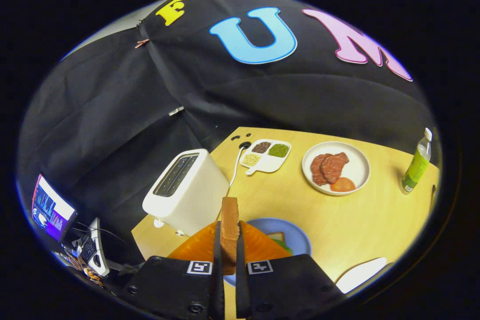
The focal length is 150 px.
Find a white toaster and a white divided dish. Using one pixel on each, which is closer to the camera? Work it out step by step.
White toaster: at (185, 191), depth ≈ 28.0 cm
White divided dish: at (266, 155), depth ≈ 47.5 cm
Depths: 28.0 < 47.5
Closer to the camera: white toaster
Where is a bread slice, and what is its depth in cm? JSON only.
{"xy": [276, 236], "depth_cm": 25.8}
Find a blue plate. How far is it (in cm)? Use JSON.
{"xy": [296, 233], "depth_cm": 24.6}
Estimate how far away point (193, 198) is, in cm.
29.6
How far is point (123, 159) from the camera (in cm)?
69.1
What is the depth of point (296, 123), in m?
0.544
